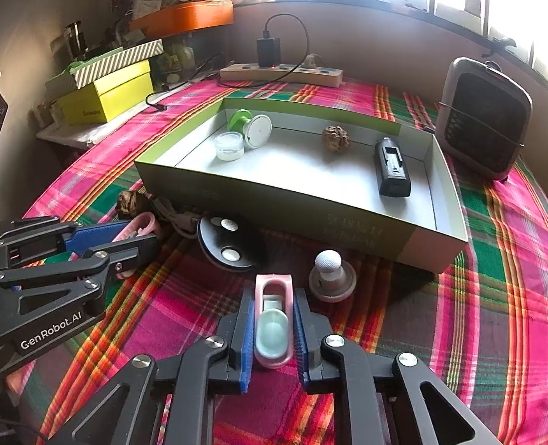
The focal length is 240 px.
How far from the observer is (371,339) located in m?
0.109

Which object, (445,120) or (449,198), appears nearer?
(449,198)

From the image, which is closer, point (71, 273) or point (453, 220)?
point (71, 273)

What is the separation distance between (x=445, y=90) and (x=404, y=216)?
188 millimetres

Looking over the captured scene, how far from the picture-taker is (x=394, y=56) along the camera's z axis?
401 mm

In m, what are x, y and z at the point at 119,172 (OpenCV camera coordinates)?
(-0.175, -0.060, 0.227)

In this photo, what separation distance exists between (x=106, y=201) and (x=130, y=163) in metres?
0.064

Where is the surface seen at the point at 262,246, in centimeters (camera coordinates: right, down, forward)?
(-0.7, 1.4, 14.6)

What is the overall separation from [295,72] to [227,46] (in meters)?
0.310

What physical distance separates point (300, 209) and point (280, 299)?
0.172ft

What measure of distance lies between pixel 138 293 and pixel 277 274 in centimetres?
9.0

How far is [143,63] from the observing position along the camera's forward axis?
0.379 metres

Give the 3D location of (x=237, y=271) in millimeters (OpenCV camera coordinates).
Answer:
(-19, 26, 126)

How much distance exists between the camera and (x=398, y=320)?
0.115m

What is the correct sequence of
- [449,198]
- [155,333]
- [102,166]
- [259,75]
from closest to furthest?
[155,333]
[449,198]
[102,166]
[259,75]

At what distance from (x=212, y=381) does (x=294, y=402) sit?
0.054 metres

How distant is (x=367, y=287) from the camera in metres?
0.130

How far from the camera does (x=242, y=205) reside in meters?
0.154

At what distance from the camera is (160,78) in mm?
508

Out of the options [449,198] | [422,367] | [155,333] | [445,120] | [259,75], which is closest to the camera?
[422,367]

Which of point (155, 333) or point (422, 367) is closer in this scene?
point (422, 367)

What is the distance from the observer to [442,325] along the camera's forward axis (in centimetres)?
10.9

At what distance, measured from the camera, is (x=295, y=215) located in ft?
0.463
